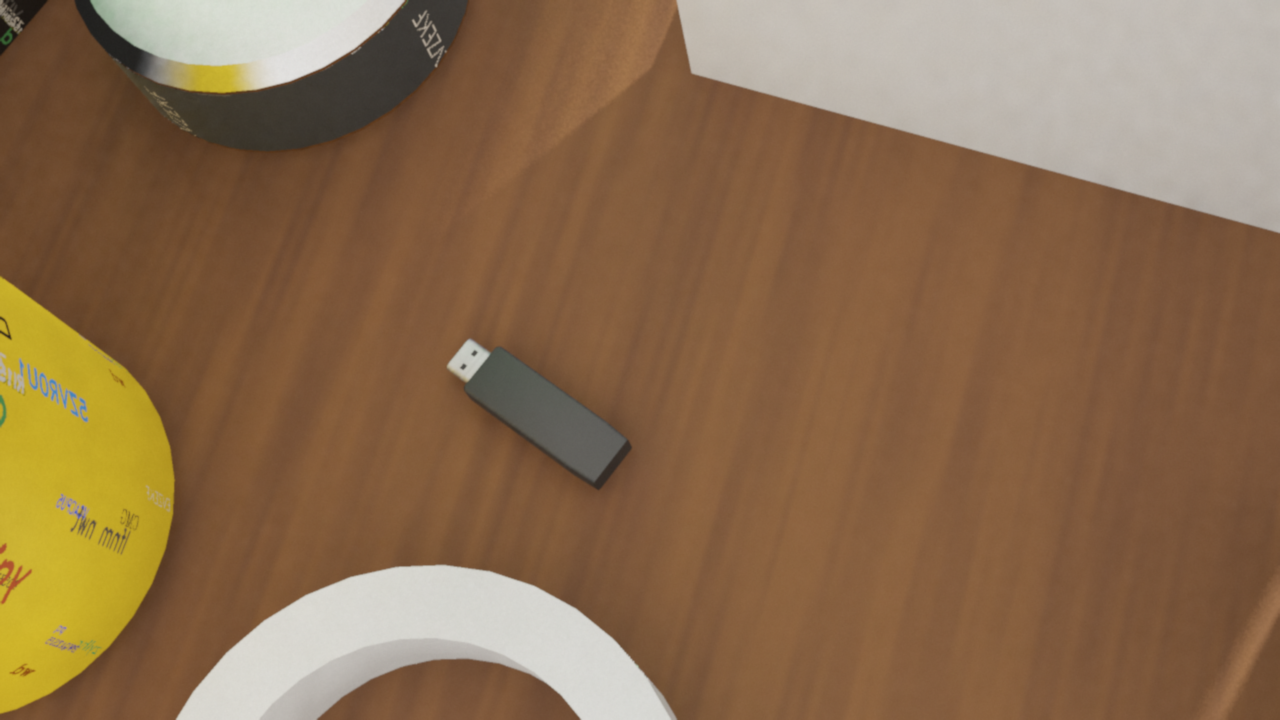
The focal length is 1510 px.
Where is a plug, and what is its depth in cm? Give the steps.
Position in the image: (540, 412)
Endpoints: (518, 434), (554, 385)
Span in pixels = √((554 - 518)² + (434 - 385)²) = 61 px
True span ≈ 1.2 cm
Distance from the camera = focal length × true span / span in pixels = 1510 × 1.2 / 61 = 29.7 cm
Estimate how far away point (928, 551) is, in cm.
29.4
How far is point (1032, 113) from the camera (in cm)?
29.9
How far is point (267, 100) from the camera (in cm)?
31.9
